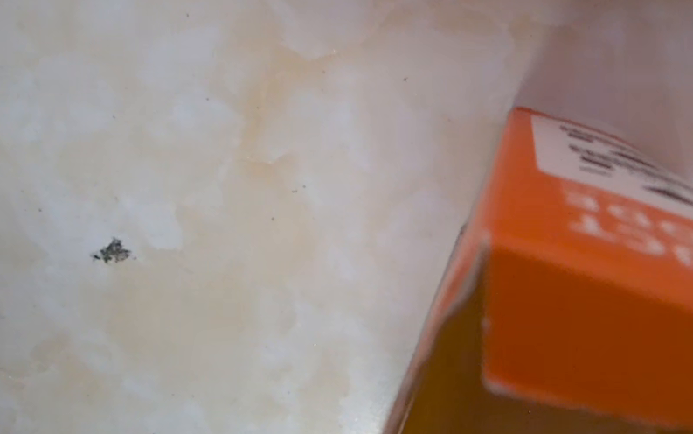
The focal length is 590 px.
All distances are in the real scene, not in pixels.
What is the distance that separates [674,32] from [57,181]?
0.606 ft

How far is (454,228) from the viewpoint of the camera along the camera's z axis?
163 millimetres

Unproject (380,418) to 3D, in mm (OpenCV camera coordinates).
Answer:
(12, 57, 183)

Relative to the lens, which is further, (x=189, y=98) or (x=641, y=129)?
(x=189, y=98)

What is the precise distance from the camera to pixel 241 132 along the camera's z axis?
0.179m

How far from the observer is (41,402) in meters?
0.225

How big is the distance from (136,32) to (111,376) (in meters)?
0.103

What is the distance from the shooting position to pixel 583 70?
142 mm

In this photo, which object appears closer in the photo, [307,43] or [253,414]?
[307,43]

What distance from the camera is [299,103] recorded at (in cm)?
17.1

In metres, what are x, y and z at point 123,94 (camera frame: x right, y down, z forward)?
(-0.063, -0.034, 0.189)

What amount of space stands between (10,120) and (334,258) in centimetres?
10.8

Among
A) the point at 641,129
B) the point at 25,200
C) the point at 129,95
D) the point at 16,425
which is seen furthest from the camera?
the point at 16,425

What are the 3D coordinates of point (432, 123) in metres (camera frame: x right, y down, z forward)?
(0.024, -0.024, 0.159)

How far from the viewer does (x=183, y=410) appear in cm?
20.7

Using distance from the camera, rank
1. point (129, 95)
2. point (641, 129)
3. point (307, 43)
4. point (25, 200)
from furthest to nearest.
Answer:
point (25, 200)
point (129, 95)
point (307, 43)
point (641, 129)

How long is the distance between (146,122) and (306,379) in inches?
3.38

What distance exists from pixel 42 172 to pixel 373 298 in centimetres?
10.9

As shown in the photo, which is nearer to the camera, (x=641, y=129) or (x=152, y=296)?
(x=641, y=129)

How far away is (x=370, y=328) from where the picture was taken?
178 millimetres

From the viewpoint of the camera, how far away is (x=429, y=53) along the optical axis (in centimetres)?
15.5

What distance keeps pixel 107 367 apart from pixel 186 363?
29mm

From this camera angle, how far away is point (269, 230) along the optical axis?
18.2 cm
